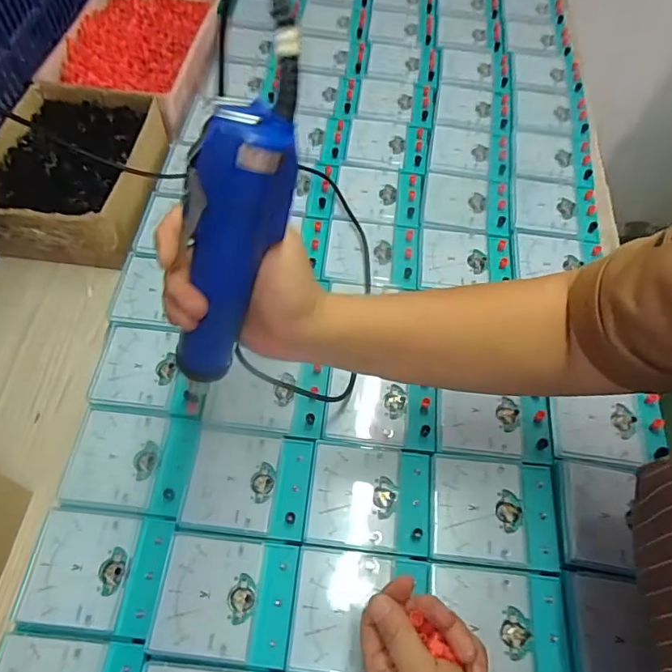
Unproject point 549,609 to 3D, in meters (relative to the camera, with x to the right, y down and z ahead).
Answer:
(0.180, 0.231, 0.383)

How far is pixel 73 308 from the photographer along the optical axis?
0.585 m

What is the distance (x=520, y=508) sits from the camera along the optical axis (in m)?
0.431

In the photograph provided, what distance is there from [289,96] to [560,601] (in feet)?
1.380

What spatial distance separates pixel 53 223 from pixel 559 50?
82.6cm

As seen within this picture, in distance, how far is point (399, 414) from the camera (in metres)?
0.487

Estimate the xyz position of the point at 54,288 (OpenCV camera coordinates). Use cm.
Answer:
(-34.5, -5.4, 59.9)

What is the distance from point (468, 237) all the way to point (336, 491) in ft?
1.207

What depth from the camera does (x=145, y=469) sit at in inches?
17.48

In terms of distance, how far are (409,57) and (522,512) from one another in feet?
2.434

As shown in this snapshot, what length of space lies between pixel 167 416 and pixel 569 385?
36.2 cm

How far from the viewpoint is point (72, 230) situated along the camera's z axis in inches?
22.23

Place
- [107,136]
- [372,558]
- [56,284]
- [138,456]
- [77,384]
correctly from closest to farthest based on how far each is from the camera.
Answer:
[372,558] → [138,456] → [77,384] → [56,284] → [107,136]

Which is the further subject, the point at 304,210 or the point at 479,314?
the point at 304,210

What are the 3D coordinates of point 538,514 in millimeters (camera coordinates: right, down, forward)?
(186, 166, 430)

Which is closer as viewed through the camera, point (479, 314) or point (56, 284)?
point (479, 314)

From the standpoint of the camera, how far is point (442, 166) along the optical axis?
28.03 inches

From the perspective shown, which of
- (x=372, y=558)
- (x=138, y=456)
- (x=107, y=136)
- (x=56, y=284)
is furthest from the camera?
(x=107, y=136)

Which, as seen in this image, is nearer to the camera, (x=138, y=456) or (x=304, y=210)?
(x=138, y=456)

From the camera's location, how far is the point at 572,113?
0.784 m

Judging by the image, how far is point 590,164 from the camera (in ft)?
2.386

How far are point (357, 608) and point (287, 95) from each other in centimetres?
36.9

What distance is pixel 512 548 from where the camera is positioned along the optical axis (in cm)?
40.7
